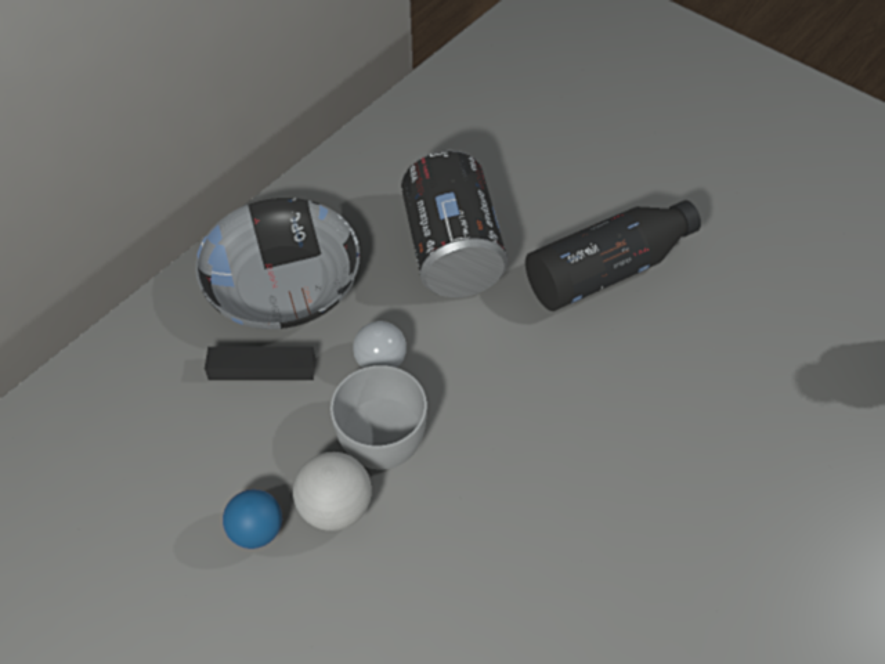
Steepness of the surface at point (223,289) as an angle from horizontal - 33 deg
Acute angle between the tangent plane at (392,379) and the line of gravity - 3 deg
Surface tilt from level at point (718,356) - 0 deg
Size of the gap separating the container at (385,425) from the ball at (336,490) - 0.7 centimeters
